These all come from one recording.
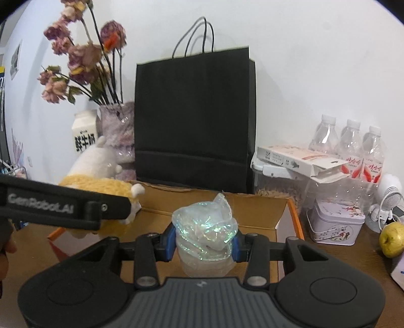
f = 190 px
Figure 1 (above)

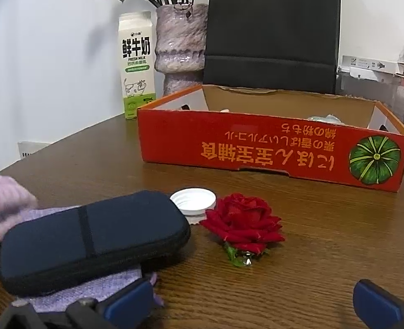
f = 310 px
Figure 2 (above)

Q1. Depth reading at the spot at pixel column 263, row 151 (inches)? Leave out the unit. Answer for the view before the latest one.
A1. 12.9

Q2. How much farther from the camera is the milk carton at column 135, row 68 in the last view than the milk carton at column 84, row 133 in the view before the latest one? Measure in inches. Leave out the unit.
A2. 8.8

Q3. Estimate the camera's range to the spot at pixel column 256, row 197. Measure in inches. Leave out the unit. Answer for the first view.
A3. 12.3

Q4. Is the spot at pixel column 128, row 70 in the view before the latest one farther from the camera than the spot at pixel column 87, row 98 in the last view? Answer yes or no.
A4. no

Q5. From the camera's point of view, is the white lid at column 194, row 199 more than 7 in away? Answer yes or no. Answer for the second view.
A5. yes

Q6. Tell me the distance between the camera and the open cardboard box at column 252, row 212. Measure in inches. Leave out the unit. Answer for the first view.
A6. 12.9

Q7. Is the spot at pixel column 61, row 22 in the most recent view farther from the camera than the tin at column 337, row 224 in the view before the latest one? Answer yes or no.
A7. yes

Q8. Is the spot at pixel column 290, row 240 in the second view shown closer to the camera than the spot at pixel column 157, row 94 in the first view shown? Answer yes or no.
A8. yes

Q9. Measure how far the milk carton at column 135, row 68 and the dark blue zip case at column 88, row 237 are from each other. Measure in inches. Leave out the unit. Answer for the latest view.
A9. 19.9

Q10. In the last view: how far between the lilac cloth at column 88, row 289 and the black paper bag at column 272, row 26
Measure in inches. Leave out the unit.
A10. 20.1

